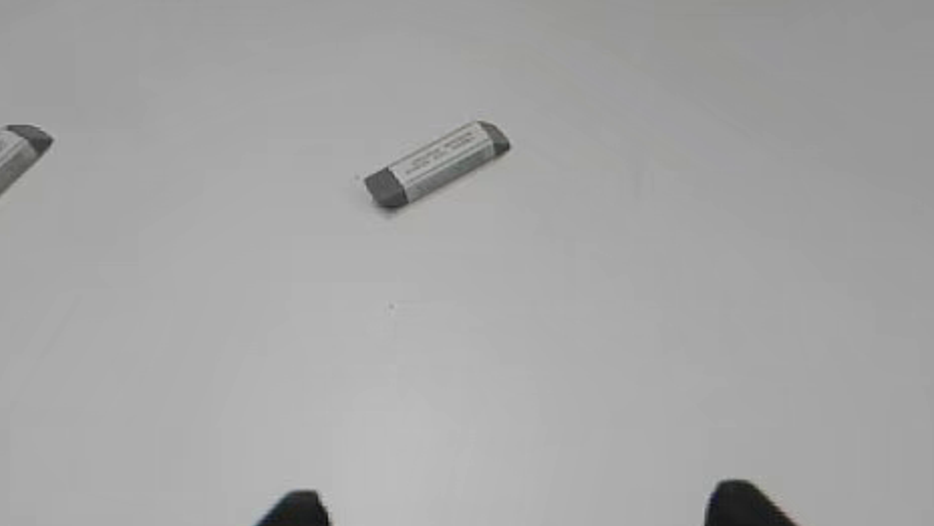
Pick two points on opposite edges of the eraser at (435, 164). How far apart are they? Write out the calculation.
Actual span ≈ 6.0 cm
Edge pixels: (375, 197), (499, 131)
Span in pixels = √((499 − 375)² + (197 − 131)²) = 140 px
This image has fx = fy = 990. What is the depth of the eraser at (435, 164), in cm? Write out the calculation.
Depth = focal length × actual span / span in pixels = 990 × 6.0 / 140 = 42.4 cm
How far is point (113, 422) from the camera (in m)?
0.373
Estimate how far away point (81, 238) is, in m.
0.413
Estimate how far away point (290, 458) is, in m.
0.362
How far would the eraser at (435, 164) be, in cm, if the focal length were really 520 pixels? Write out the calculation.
Depth = focal length × actual span / span in pixels = 520 × 6.0 / 140 = 22.3 cm
